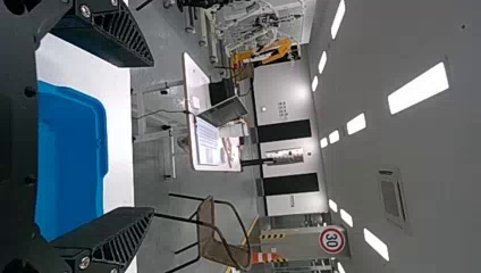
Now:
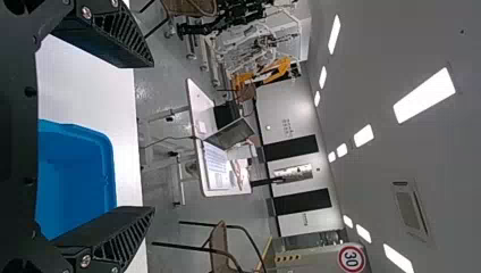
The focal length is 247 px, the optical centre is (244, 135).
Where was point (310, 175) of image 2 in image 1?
[301, 159]
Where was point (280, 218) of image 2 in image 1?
[268, 199]
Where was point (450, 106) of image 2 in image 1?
[442, 101]
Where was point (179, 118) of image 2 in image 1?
[174, 92]
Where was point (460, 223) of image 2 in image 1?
[435, 213]
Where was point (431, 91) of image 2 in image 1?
[426, 85]
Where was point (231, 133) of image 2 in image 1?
[225, 111]
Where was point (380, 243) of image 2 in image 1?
[361, 228]
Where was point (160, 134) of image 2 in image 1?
[154, 107]
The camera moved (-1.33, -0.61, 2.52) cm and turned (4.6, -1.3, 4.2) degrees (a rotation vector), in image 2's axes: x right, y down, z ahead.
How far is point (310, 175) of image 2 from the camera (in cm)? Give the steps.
Match in image 1: (301, 159)
Lens distortion: small
With the camera's turn undone = (301, 159) rotated by (-4.6, 1.3, -4.2) degrees = (310, 175)
Parallax in x = 310 − 310 = 0 px, too small to triangulate
Depth by eye ≈ 826.3 cm
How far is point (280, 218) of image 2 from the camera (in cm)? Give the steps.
Match in image 1: (268, 199)
Lens distortion: small
With the camera's turn undone = (268, 199) rotated by (-4.6, 1.3, -4.2) degrees = (280, 219)
Parallax in y = 219 − 218 = 1 px, too small to triangulate
Depth by eye ≈ 863.3 cm
